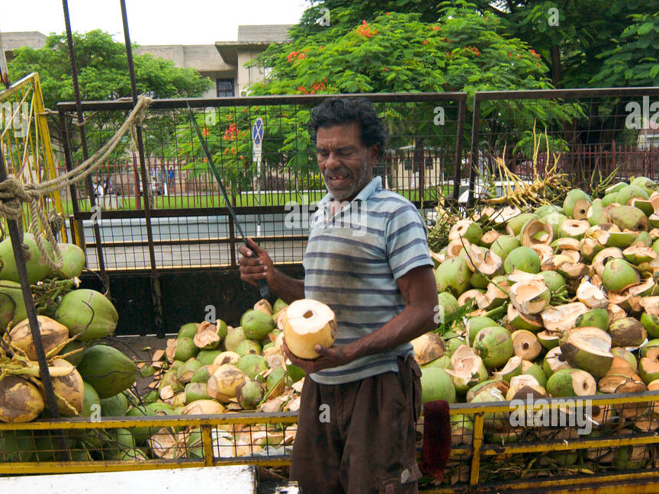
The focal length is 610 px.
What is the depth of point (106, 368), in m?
2.658
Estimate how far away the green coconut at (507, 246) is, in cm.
348.8
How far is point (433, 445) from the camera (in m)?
2.170
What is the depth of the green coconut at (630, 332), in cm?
278.1
